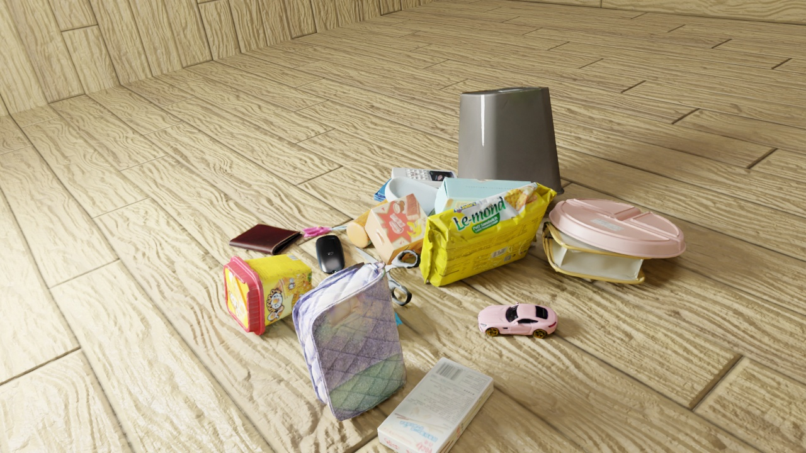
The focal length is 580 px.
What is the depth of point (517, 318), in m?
0.88
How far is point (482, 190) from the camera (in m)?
1.05
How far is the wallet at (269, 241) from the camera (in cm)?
121.0
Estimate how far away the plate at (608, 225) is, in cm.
100.2
